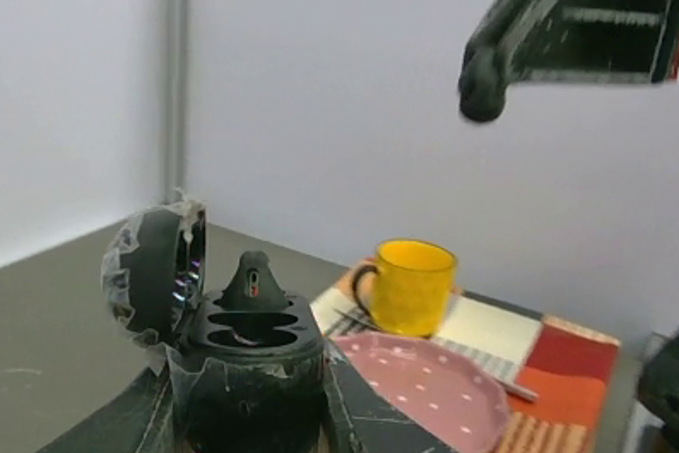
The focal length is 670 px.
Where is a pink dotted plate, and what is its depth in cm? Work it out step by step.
Location: (431, 383)
Edges: (361, 333), (502, 433)
Size in pixels = √((502 - 361)² + (433 - 333)²) = 173 px
Actual size ≈ 17.3 cm
Distance from the camera = focal length · actual size / size in pixels = 670 · 17.3 / 173 = 67.0 cm
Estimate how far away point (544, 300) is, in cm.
83.5
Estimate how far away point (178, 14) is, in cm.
100.0
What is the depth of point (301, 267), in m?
0.903
